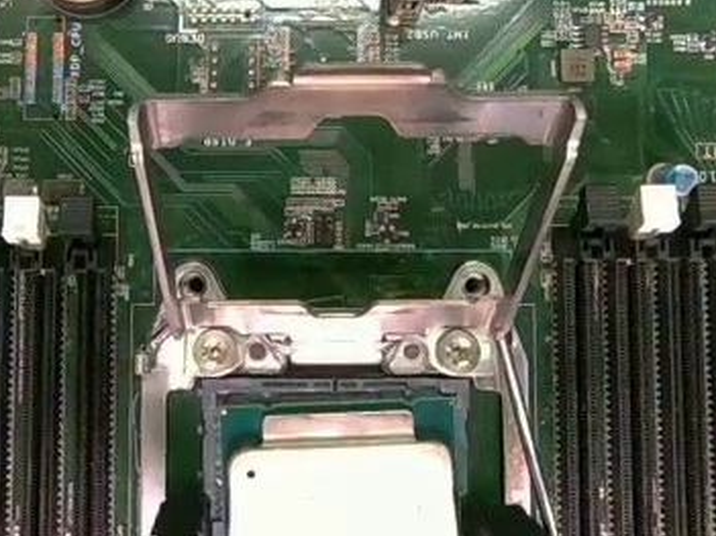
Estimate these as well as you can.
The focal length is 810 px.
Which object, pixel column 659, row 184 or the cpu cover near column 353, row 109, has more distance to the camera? pixel column 659, row 184
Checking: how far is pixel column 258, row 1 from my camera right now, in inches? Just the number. 6
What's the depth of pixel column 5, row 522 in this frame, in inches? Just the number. 6
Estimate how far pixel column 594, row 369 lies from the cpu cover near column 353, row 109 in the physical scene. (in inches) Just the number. 3
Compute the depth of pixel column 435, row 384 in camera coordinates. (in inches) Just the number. 6
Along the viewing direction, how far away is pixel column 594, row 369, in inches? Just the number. 6
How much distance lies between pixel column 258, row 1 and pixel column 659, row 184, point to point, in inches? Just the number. 3
